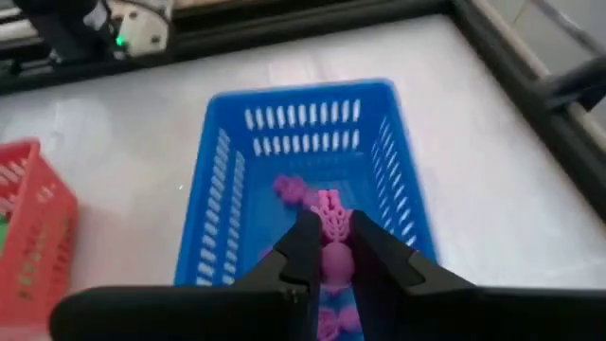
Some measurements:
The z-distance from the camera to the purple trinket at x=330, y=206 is 108 millimetres.
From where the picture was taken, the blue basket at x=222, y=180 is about 196 millimetres away.
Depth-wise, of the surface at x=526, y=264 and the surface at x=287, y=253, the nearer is the surface at x=287, y=253.
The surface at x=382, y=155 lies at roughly 212 millimetres from the camera.
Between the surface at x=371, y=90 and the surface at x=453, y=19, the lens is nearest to the surface at x=371, y=90.
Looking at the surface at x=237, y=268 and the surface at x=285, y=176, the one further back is the surface at x=285, y=176.
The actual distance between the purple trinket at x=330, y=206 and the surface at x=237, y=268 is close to 115 millimetres.
